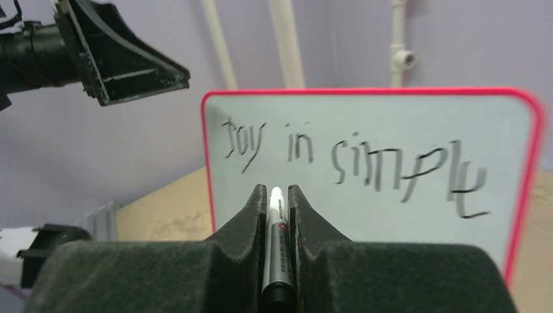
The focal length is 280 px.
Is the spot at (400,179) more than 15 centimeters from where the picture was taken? Yes
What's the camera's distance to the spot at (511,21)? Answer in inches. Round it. That's 19 inches.
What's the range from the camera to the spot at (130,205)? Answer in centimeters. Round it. The camera is 70 centimeters from the spot at (130,205).
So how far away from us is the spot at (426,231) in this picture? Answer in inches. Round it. 10 inches, roughly.
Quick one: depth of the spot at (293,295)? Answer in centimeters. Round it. 8 centimeters, roughly.
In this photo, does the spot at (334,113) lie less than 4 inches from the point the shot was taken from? No
